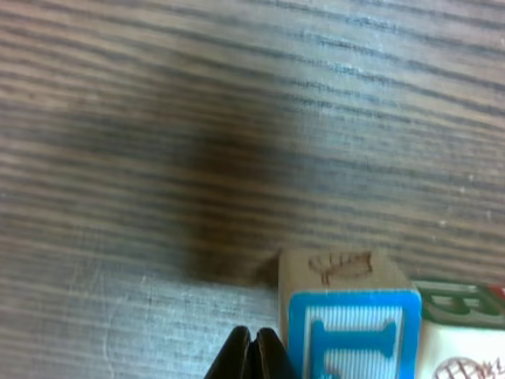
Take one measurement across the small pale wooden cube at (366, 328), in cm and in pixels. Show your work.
True size ≈ 3.1 cm
Edge pixels: (281, 327), (419, 330)
Apparent size = √((419 - 281)² + (330 - 327)²) = 138 px
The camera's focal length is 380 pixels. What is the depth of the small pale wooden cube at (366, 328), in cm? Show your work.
Distance from the camera = focal length · true size / apparent size = 380 · 3.1 / 138 = 8.5 cm
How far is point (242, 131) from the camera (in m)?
0.105
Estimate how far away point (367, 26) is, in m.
0.099
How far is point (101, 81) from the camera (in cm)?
10.2
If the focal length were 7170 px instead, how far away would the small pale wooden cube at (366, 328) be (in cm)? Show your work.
Distance from the camera = focal length · true size / apparent size = 7170 · 3.1 / 138 = 161.1 cm
